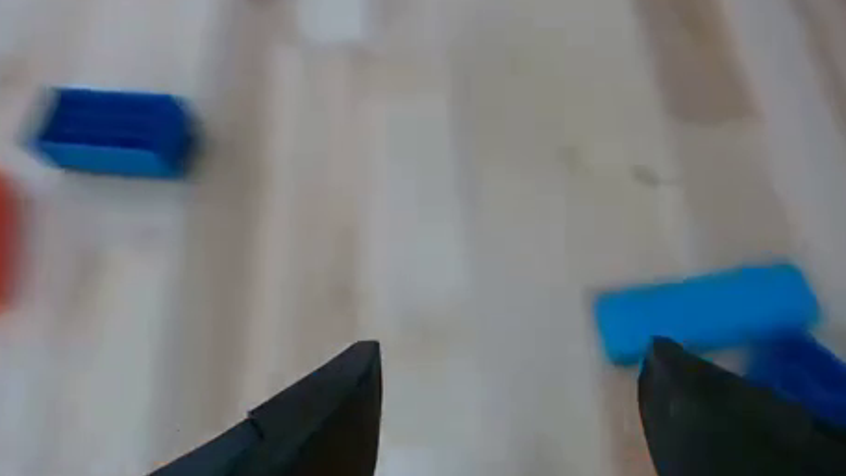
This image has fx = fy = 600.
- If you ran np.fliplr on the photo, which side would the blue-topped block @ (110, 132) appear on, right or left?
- right
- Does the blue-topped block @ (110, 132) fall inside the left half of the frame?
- yes
